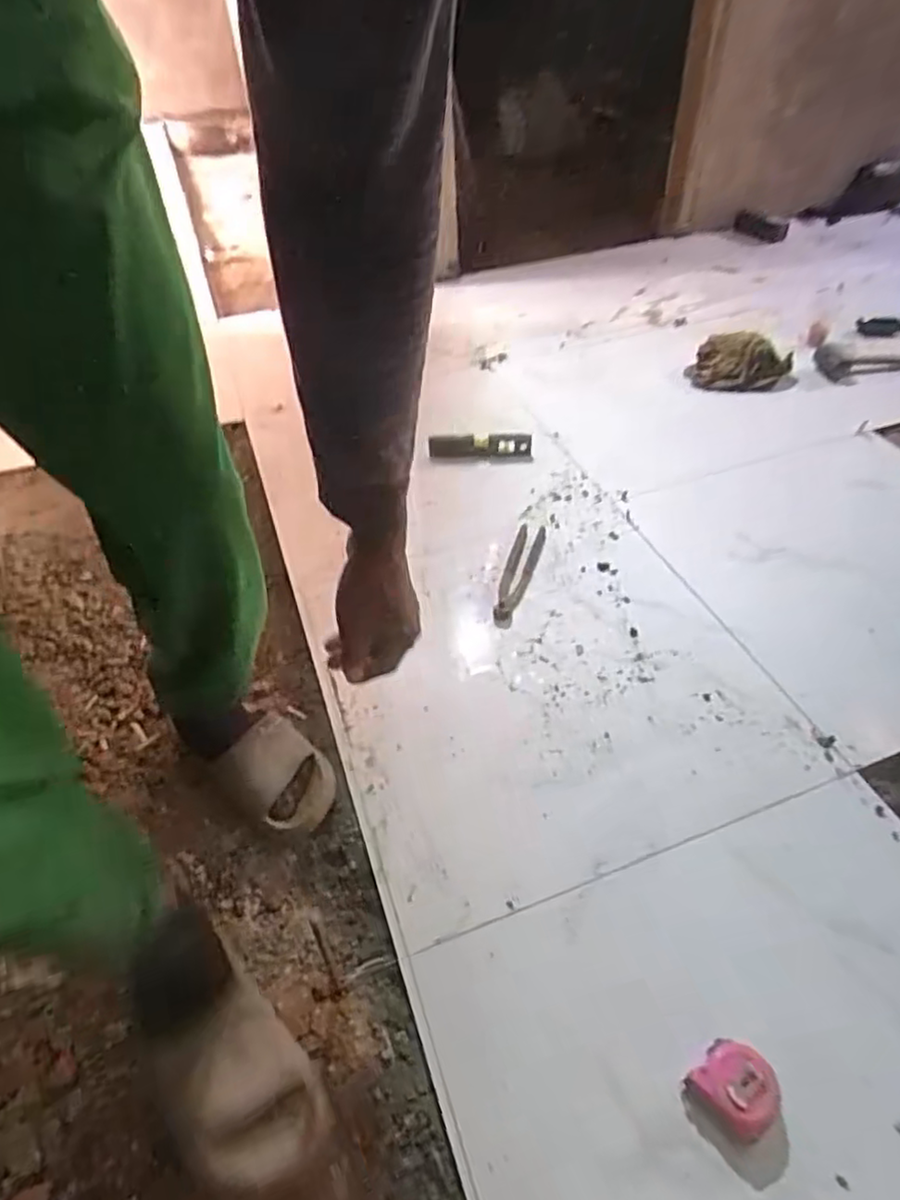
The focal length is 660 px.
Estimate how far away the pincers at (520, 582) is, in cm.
109.3
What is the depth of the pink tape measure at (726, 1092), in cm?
60.3
